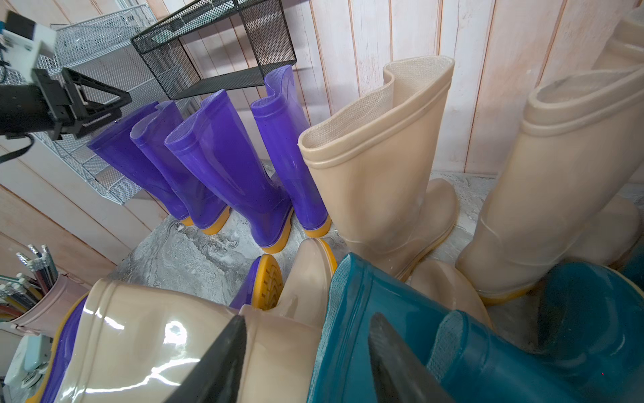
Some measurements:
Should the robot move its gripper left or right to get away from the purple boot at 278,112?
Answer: Right.
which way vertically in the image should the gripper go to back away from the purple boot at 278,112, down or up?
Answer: Down.
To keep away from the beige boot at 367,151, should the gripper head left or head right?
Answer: Left.
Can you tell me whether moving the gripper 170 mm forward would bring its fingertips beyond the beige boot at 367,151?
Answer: Yes.
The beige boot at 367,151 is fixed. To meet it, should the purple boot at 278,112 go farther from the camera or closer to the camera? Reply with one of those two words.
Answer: Closer.
